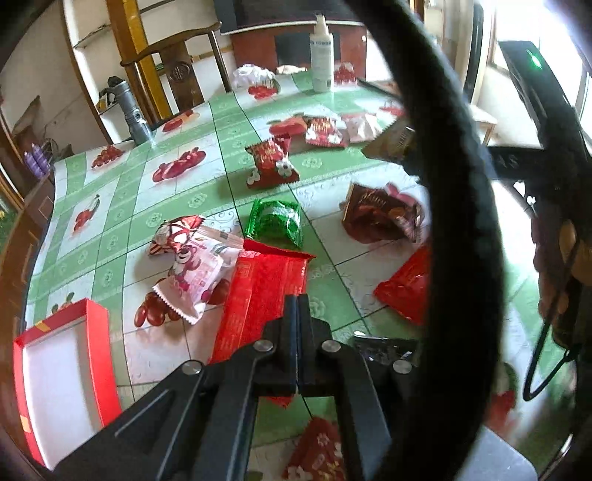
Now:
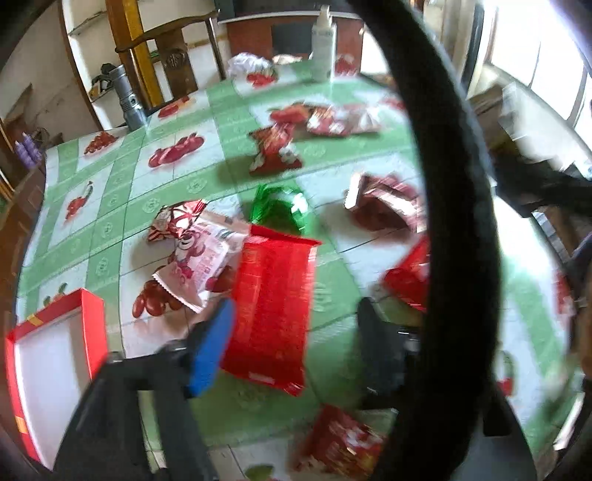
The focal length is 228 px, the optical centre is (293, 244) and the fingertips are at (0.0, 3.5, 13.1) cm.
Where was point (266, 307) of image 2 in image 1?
[258, 320]
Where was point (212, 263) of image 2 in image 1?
[207, 277]
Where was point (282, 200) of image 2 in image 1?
[276, 214]
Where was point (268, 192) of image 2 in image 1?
[264, 206]
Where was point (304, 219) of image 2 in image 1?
[299, 232]
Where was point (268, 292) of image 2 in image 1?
[260, 306]
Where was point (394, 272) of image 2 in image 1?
[389, 284]
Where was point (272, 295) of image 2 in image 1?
[264, 309]
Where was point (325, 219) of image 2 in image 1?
[321, 232]
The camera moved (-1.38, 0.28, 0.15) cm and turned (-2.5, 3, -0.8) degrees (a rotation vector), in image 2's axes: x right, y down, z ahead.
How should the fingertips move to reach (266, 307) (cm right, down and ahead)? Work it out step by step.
Match in image 1: (258, 320)
Lens distortion: small
Without the rotation = (258, 320) rotated by (2.5, -3, 0.8) degrees = (245, 309)
Disparity in x = 245 - 266 = -21 px
Pixels from centre = 245 - 293 = -48 px
Depth = (focal length · move right - pixels from centre · move ahead) / disparity = (228 · (-1.38) - (-48) · 0.15) / (-21) = (-314.64 - (-7.2)) / (-21) = -307.44 / (-21) = 14.6 cm
Right of the camera = (x - centre x) · depth / focal length = (266 - 293) · 14.6 / 228 = -1.7 cm
Down from the camera = (y - centre y) · depth / focal length = (307 - 244) · 14.6 / 228 = 4.0 cm
Offset = (right, down, depth) - fingertips = (-1.7, 4.0, 14.6) - (0.0, 3.5, 13.1) = (-1.7, 0.5, 1.5) cm
Between the fingers? maybe
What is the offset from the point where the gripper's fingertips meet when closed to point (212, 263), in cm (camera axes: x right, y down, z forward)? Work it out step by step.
Match in image 1: (207, 277)
Lens distortion: small
Without the rotation = (207, 277) rotated by (2.5, -3, 0.8) degrees = (193, 266)
Disparity in x = 193 - 212 = -19 px
Pixels from centre = 193 - 293 = -100 px
Depth = (focal length · move right - pixels from centre · move ahead) / disparity = (228 · (-1.38) - (-100) · 0.15) / (-19) = (-314.64 - (-15)) / (-19) = -299.64 / (-19) = 15.8 cm
Right of the camera ≈ -5.9 cm
Down from the camera ≈ 1.4 cm
Offset = (right, down, depth) - fingertips = (-5.9, 1.4, 15.8) - (0.0, 3.5, 13.1) = (-5.9, -2.1, 2.7) cm
Between the fingers? no
